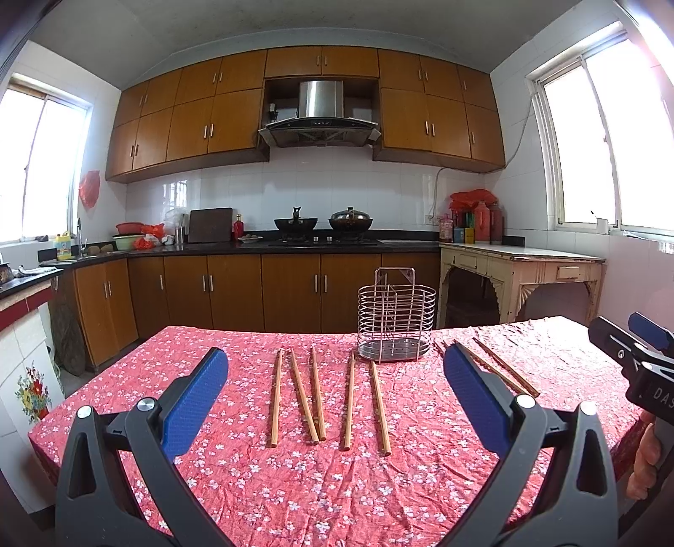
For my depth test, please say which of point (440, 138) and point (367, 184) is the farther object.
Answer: It would be point (367, 184).
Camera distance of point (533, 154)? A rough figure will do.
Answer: Approximately 1.4 metres.
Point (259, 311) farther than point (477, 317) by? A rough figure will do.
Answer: Around 0.4 metres deeper.
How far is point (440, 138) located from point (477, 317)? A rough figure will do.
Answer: 1.4 metres
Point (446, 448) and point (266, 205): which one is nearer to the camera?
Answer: I'd say point (446, 448).
